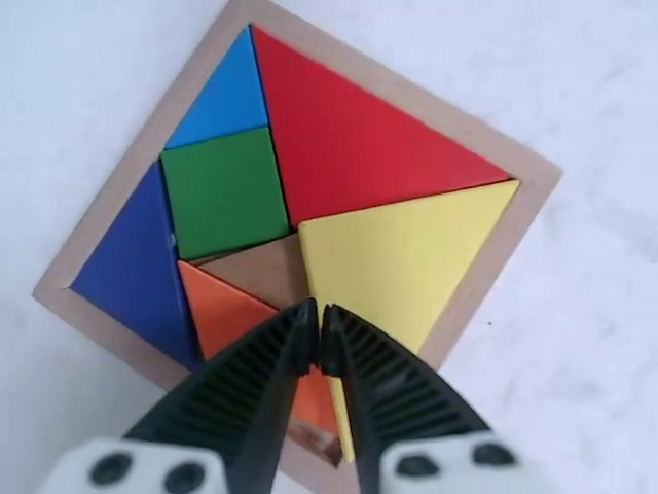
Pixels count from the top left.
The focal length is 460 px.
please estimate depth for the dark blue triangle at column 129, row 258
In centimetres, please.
around 15.1 centimeters

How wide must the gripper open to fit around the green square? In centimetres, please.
around 3.6 centimeters

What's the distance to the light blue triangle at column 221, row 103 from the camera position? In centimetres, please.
around 15.3 centimeters

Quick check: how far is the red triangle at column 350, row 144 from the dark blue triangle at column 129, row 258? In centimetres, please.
around 8.1 centimeters

